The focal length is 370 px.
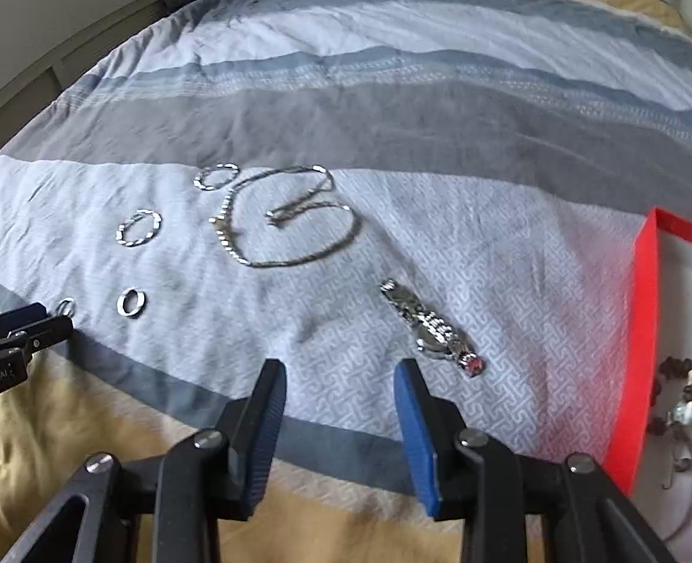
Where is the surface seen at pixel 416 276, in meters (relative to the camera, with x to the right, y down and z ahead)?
(0.040, -0.003, 0.209)

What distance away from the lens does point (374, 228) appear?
0.767ft

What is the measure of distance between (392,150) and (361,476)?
0.232 m

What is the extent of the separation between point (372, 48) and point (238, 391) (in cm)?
45.2

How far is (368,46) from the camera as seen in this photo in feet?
1.410

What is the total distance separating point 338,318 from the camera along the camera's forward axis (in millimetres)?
199

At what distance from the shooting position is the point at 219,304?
216 millimetres

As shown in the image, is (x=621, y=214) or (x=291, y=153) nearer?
(x=621, y=214)

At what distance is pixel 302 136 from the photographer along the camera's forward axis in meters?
0.312

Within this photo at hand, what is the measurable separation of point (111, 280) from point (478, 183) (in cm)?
27.8

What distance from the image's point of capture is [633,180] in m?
0.237

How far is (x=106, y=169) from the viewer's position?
33.7cm

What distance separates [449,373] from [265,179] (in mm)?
199

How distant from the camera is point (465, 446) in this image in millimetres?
77

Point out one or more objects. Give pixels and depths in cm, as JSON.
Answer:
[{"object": "silver watch", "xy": [430, 327], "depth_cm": 18.9}, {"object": "red box", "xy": [647, 288], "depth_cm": 15.8}]

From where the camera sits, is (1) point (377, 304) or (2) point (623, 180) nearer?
(1) point (377, 304)

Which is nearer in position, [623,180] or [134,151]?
[623,180]

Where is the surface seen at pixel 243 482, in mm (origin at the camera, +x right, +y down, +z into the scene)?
(-22, 43, 68)
